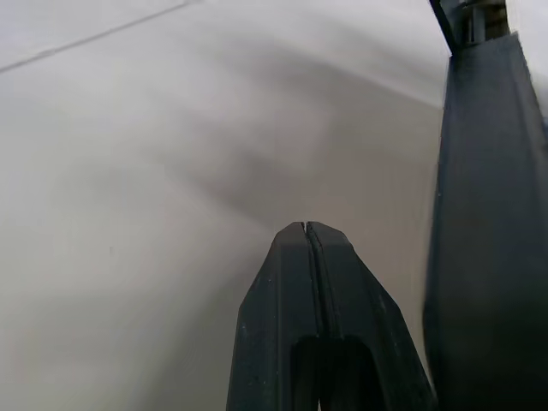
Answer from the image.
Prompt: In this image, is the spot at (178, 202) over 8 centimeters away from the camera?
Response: yes

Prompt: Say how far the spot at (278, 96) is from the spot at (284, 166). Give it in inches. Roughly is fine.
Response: about 2 inches

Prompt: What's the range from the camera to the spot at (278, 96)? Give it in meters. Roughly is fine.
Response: about 0.17 meters

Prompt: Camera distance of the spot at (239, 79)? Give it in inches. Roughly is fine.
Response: about 7 inches

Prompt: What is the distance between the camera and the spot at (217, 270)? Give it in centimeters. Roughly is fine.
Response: about 10 centimeters

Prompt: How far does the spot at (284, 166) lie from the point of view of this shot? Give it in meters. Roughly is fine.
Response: about 0.14 meters

